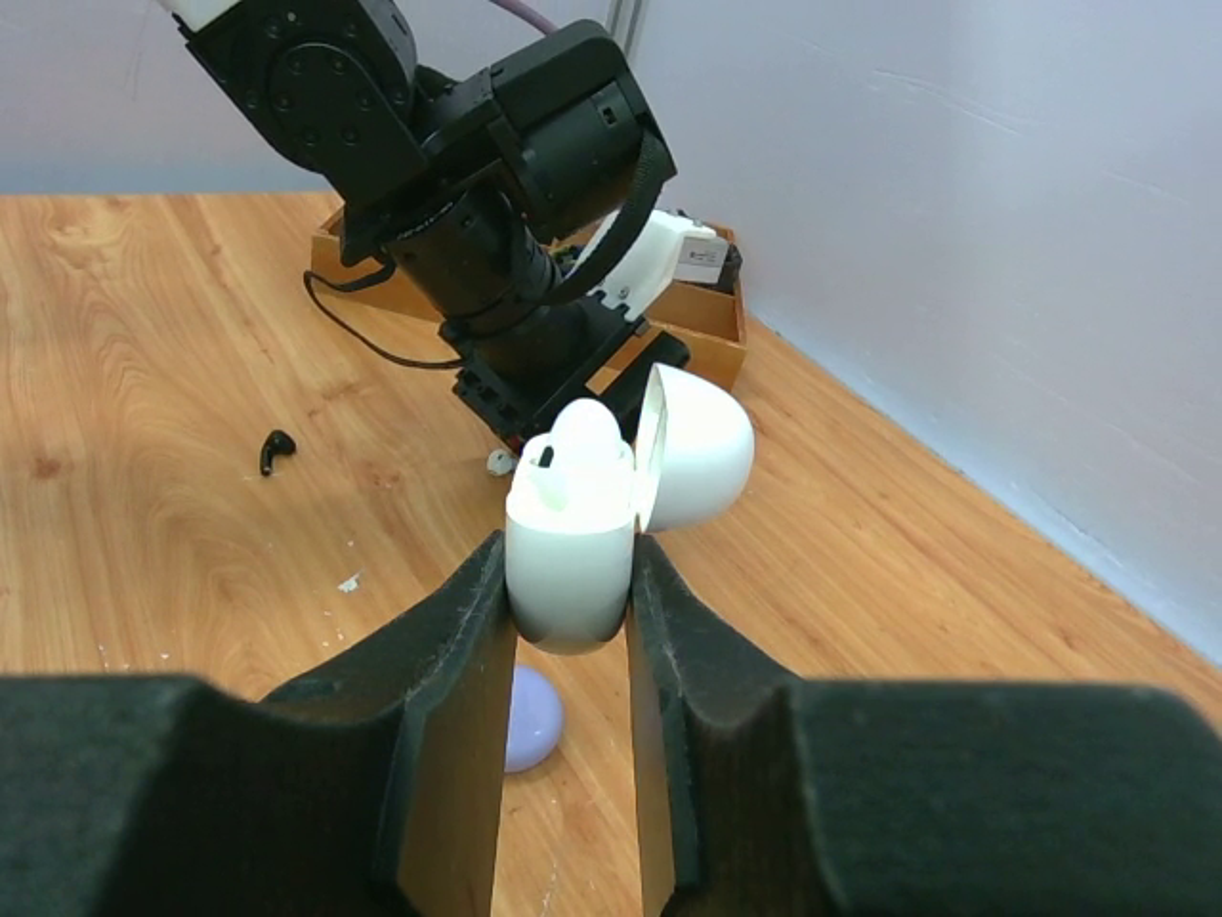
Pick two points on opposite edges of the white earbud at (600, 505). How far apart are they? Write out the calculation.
True size ≈ 4.7 cm
Edge pixels: (512, 605), (709, 383)
Size in the image = √((709 − 512)² + (605 − 383)²) = 297 px
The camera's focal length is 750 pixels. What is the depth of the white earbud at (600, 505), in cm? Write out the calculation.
Depth = focal length × true size / size in the image = 750 × 4.7 / 297 = 11.9 cm
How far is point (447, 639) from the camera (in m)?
0.091
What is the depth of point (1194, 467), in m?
0.511
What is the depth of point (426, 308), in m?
0.587
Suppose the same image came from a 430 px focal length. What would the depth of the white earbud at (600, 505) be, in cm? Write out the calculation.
Depth = focal length × true size / size in the image = 430 × 4.7 / 297 = 6.8 cm
